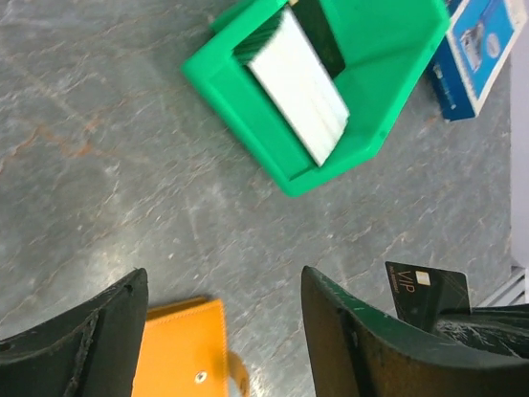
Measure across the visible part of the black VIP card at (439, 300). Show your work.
Actual size ~ 5.4 cm
Edge pixels: (392, 294), (469, 305)
Apparent size = sqrt((469 - 392)**2 + (305 - 294)**2) = 78 px
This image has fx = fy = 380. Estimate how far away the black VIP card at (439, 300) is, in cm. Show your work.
Distance from the camera = focal length * actual size / apparent size = 380 * 5.4 / 78 = 26.3 cm
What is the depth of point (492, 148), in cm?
53.2
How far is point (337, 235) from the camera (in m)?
0.35
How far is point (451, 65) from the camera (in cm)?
38.5
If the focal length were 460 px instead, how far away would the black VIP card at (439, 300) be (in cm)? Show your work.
Distance from the camera = focal length * actual size / apparent size = 460 * 5.4 / 78 = 31.8 cm
